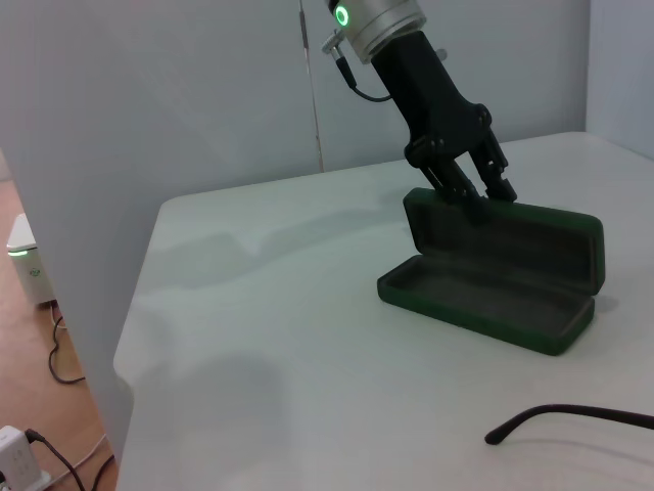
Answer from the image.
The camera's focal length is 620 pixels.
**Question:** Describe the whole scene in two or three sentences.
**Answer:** A robot arm with a black gripper reaches down to an open dark green case on a white table. The curved end of a dark glasses arm shows at the bottom right. Pale panels stand around the table, and white devices with cables sit on a brownish floor at the left.

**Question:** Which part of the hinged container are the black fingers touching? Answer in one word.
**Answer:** Lid

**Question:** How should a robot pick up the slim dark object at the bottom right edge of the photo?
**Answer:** Grip it gently and lift it slowly, because it looks like a thin glasses arm that could bend or snap.

**Question:** Tell me the distance between the raised lid at pixel (511, 229) and pixel (209, 428). In mm, please. Just the number.
**Answer:** 269

